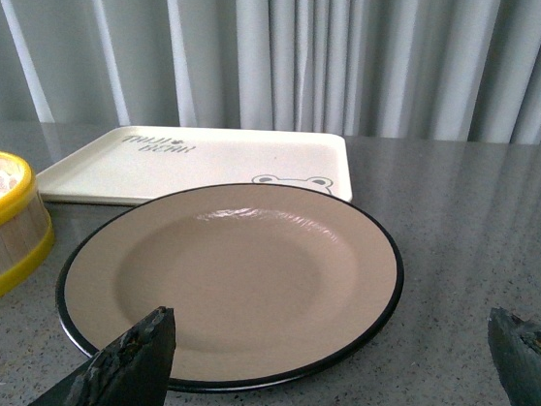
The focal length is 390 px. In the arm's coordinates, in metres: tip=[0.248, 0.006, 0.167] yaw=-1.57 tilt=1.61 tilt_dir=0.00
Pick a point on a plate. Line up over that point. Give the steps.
Plate: at (234, 275)
Spot straight below the gripper: below the image
Gap right in the image ≈ -0.056 m
Gap up in the image ≈ 0.173 m
Image right, in the arm's axes = (cos(yaw), sin(yaw)) = (cos(-1.57), sin(-1.57)) = (0.001, -1.000)
Image up, in the arm's axes = (-sin(yaw), cos(yaw)) = (1.000, 0.001)
Move = gap right * image right + gap up * image up = -0.056 * (0.001, -1.000) + 0.173 * (1.000, 0.001) = (0.173, 0.056) m
New position = tip + move = (0.248, 0.006) + (0.173, 0.056) = (0.421, 0.062) m
Length of the move = sqrt(0.173^2 + 0.056^2) = 0.182 m
Lined up before the move (within 0.02 m)? 0.182 >= 0.02, so no
